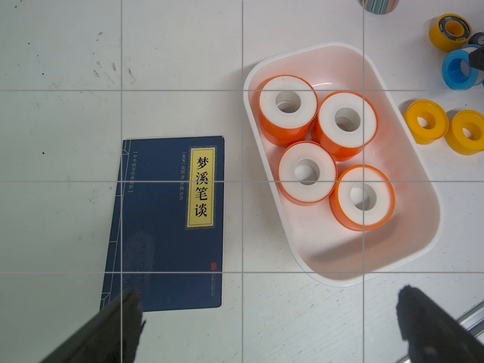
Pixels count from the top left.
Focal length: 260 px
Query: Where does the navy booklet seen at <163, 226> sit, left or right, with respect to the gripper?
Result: left
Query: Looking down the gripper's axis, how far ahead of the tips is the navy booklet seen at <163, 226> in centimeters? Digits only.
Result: 16.7
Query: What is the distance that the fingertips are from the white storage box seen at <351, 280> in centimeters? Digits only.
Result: 16.1
